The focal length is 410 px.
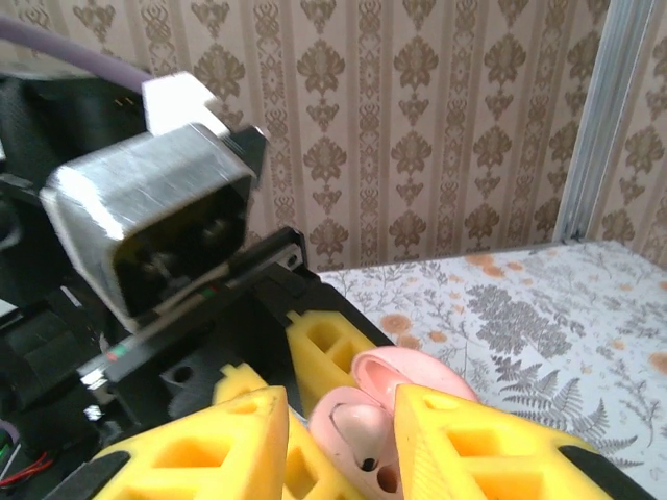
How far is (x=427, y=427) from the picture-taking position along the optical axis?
0.07 metres

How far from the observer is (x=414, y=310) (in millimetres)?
546

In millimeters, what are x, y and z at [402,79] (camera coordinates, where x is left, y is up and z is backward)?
(-99, 255, -607)

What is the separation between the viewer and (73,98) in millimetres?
149

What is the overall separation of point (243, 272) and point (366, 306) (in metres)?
0.41

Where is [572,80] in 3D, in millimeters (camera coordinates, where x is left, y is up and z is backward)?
(-382, 274, -652)

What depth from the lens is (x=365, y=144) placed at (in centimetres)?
64.3

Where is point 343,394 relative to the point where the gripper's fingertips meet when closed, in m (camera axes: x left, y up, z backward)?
(-0.001, -0.008, -0.030)

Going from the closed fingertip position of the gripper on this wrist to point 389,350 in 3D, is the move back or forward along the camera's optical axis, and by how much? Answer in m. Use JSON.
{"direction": "forward", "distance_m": 0.027}

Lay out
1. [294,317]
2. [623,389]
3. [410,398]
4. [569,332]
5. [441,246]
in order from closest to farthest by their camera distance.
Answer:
[410,398], [294,317], [623,389], [569,332], [441,246]

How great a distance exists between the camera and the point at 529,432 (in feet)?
0.22

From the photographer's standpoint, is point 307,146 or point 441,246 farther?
point 441,246

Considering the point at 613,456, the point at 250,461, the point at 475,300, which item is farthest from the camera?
the point at 475,300

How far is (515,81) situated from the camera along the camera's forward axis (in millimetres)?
637

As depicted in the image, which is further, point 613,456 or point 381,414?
point 613,456

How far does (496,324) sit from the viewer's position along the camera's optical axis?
515 mm

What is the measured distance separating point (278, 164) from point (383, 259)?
0.26 meters

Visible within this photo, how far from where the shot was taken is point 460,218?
736 millimetres

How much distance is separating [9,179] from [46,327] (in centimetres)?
19.8

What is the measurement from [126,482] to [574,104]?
0.80 meters

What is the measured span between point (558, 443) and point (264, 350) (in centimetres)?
12.2

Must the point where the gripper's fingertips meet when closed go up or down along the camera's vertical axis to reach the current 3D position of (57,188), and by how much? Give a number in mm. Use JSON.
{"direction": "up", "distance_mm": 49}

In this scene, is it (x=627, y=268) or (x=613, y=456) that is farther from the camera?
(x=627, y=268)

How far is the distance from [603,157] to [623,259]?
0.18 m

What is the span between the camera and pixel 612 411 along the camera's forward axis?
0.39 m

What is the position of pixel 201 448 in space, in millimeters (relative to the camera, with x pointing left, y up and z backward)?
(24, -36, -72)

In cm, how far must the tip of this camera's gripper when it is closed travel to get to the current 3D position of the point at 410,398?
1.9
